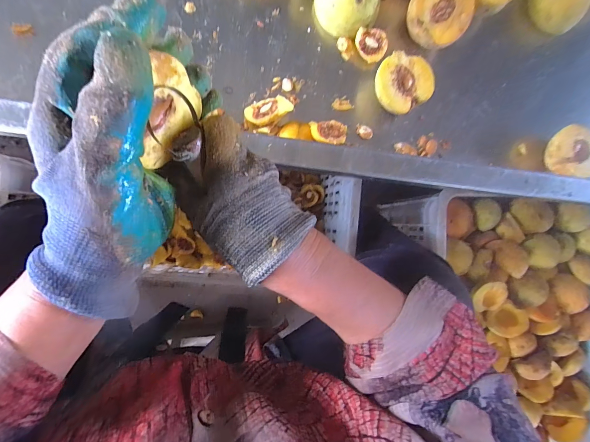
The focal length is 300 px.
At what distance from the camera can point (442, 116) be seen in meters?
0.36

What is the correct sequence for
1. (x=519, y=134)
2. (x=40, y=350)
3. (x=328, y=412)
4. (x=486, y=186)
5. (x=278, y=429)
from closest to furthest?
(x=40, y=350) < (x=278, y=429) < (x=328, y=412) < (x=486, y=186) < (x=519, y=134)

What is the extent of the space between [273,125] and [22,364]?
269mm

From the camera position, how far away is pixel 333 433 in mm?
231

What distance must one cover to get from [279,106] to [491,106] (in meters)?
0.27

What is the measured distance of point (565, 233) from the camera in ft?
1.83

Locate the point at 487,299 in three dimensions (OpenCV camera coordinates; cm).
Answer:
(32.7, 13.4, 51.3)

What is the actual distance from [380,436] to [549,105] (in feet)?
1.42

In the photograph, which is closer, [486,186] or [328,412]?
[328,412]

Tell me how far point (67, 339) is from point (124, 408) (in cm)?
6.4

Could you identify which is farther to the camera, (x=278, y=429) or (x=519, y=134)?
(x=519, y=134)

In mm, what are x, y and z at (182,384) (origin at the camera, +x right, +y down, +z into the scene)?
(-88, 128, 236)

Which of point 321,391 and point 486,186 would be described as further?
point 486,186

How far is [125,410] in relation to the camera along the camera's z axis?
20.3 cm

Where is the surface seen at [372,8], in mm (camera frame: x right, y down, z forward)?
(82, -224, 317)

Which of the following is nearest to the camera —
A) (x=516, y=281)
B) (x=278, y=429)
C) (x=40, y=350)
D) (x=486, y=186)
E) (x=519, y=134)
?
(x=40, y=350)

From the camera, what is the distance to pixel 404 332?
0.22m

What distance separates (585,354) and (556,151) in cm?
47.3

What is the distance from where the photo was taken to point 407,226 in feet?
2.01

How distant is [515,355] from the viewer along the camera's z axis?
0.55m

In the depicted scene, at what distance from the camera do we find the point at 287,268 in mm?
200

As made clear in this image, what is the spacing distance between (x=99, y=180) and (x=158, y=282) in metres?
0.33

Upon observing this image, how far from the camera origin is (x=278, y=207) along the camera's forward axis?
0.658 feet
